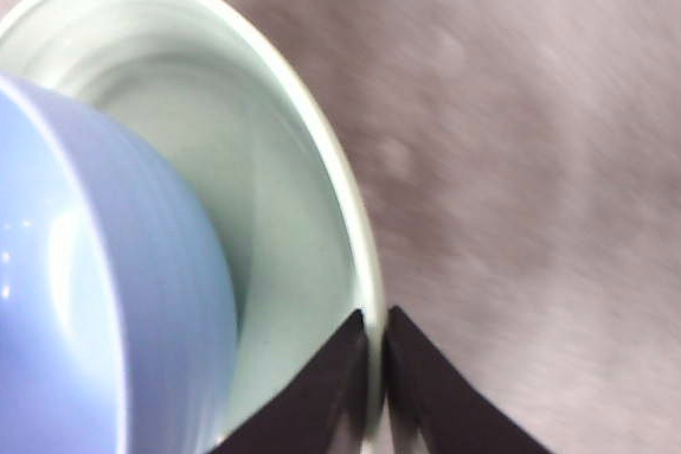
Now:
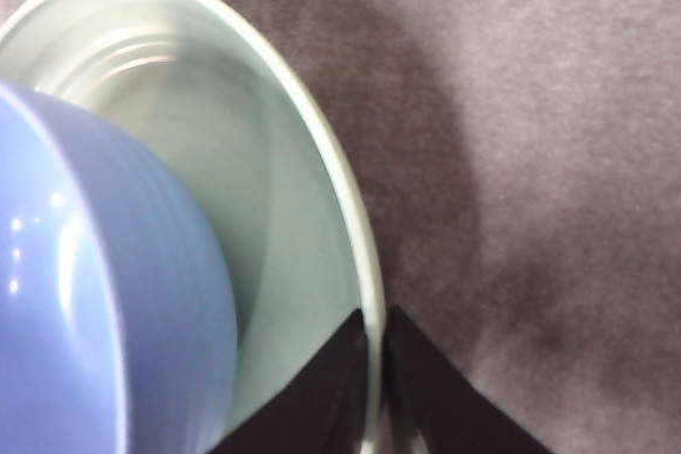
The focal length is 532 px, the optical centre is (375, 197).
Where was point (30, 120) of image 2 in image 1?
moved
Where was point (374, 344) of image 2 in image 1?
moved
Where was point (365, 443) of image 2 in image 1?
moved
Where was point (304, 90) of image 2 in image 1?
moved
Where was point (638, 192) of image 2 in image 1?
hidden
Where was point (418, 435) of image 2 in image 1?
on the gripper
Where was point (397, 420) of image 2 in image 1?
on the gripper
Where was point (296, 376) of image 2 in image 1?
on the gripper
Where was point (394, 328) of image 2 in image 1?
on the gripper
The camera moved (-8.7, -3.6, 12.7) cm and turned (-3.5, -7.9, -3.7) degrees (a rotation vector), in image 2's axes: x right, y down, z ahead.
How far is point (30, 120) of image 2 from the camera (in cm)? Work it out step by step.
In image 1: it moved, so can't triangulate
Depth by eye ≈ 11.6 cm
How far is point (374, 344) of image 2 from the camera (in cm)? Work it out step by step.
In image 1: it moved, so can't triangulate
Depth by eye ≈ 11.0 cm
